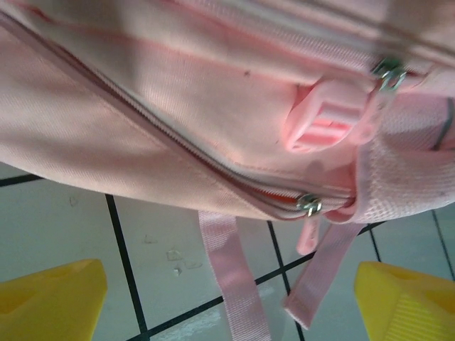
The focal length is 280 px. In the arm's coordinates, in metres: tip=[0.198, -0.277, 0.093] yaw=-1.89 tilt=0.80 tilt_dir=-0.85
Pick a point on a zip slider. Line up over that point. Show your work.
Zip slider: at (308, 202)
Where the gripper would land: (164, 255)
Error right in the image ≈ 0.060 m
Error up in the image ≈ 0.028 m
Image right, in the arm's axes = (cos(yaw), sin(yaw)) = (cos(-1.89), sin(-1.89)) = (-0.314, -0.949)
Image up, in the arm's axes = (-sin(yaw), cos(yaw)) = (0.949, -0.314)
Move = error right · image right + error up · image up = 0.060 · (-0.314, -0.949) + 0.028 · (0.949, -0.314) = (0.008, -0.066) m
Target = tip + move = (0.198, -0.277) + (0.008, -0.066) = (0.206, -0.343) m
Distance to move = √(0.008² + (-0.066)²) = 0.066 m
Lined up already (within 0.02 m)? 0.066 ≥ 0.02, so no
